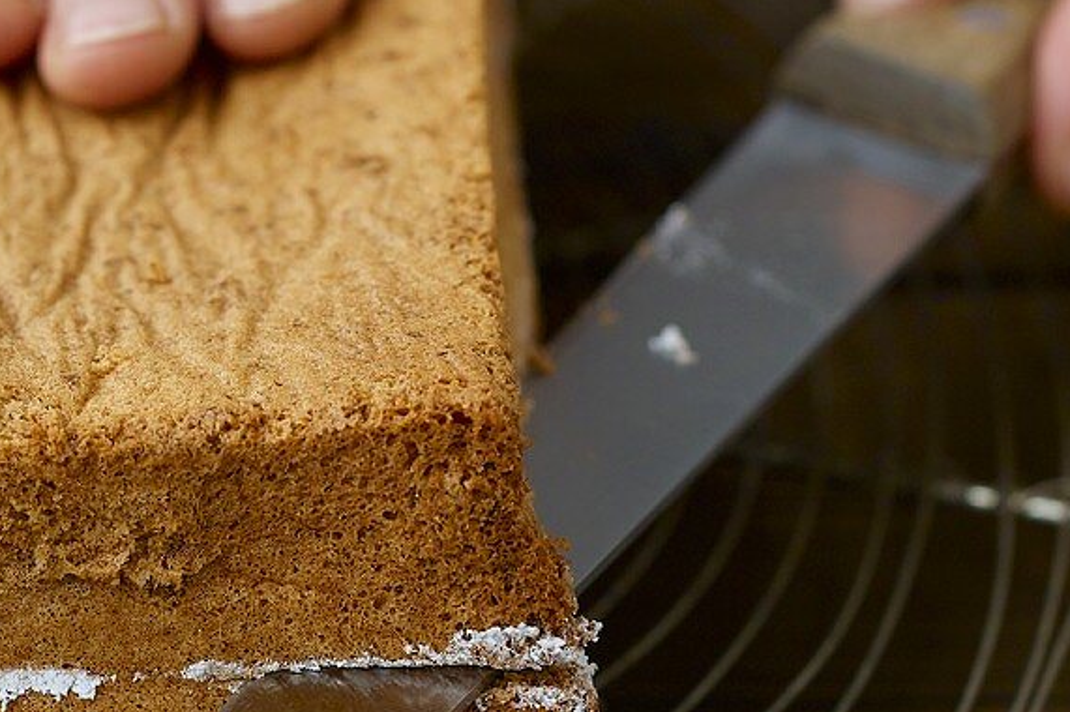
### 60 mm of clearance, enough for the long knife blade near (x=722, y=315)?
Yes

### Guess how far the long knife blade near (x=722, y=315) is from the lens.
382 mm

